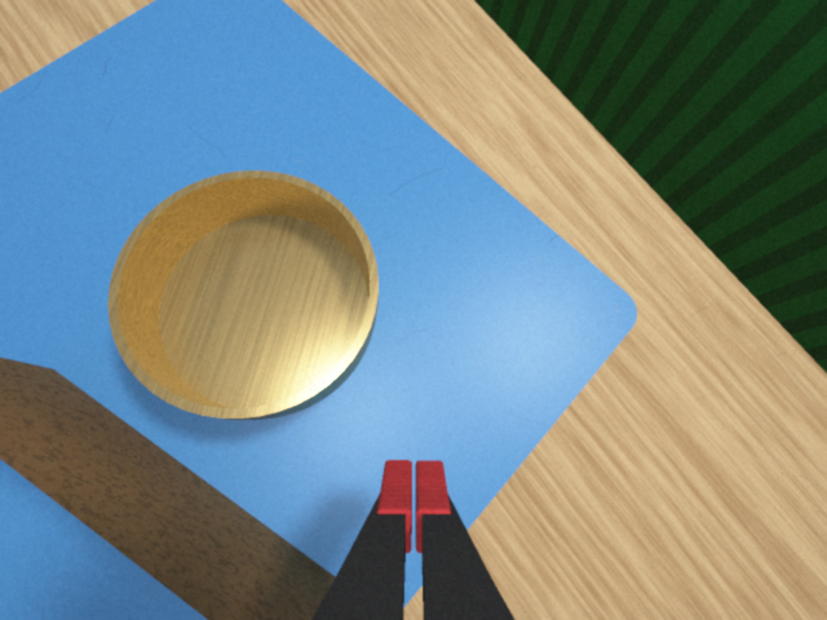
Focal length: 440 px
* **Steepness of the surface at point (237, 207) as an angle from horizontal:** 87 degrees
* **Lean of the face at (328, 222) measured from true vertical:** 3 degrees
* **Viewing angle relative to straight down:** 17 degrees
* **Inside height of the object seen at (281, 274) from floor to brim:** 1 inch
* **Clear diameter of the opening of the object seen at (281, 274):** 3 inches
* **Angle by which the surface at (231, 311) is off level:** 0 degrees
